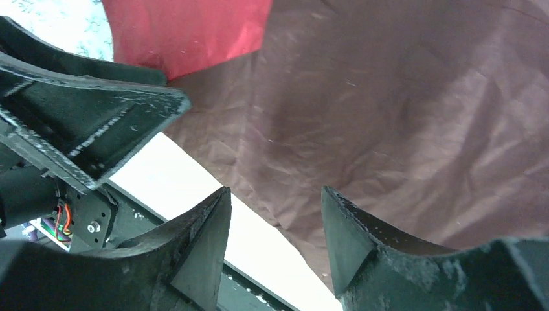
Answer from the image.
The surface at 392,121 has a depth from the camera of 7.0 in.
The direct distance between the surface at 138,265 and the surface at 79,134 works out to 5.8 in.
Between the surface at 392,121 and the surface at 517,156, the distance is 2.8 in.
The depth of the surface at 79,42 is 11.6 in.
